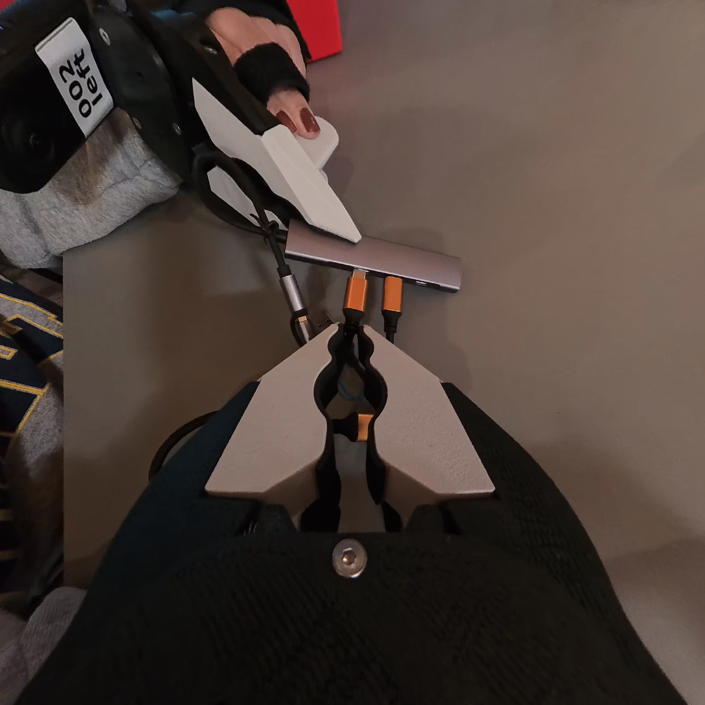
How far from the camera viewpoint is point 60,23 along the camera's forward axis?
134 millimetres

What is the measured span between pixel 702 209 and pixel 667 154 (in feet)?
0.14

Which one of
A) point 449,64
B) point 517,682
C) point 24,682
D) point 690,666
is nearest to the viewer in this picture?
point 517,682

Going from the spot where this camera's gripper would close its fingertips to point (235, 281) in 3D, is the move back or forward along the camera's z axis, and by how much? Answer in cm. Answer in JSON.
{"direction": "forward", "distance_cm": 7.0}

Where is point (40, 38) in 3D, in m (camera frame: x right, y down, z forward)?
(-0.136, -0.137, 0.129)

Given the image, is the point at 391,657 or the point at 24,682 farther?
the point at 24,682

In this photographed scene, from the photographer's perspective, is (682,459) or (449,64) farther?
(449,64)

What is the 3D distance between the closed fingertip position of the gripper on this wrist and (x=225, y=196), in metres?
0.12

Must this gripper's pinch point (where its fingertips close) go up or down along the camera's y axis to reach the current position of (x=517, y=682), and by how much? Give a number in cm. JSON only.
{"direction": "down", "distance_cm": 5.6}

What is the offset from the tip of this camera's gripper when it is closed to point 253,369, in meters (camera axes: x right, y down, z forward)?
(-0.065, 0.025, 0.044)

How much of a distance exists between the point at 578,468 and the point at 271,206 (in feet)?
0.70

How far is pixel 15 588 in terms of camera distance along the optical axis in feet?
0.72

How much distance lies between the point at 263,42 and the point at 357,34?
199 millimetres

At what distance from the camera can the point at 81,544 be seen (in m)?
0.18

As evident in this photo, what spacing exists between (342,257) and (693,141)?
231 mm

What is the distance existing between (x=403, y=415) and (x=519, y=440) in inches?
4.12

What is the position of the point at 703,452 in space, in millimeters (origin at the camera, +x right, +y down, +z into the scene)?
(162, 46, 137)

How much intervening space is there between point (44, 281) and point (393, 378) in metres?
0.39

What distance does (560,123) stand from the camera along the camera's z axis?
206 millimetres

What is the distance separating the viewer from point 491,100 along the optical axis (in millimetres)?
225

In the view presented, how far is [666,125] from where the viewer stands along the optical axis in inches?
7.46

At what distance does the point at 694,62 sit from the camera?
199 mm

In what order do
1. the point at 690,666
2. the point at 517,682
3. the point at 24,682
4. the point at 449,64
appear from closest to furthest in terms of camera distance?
1. the point at 517,682
2. the point at 690,666
3. the point at 24,682
4. the point at 449,64

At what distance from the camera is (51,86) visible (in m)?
0.14

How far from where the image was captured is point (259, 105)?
13.7cm

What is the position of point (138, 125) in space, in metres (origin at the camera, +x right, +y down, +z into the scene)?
(-0.130, -0.138, 0.180)
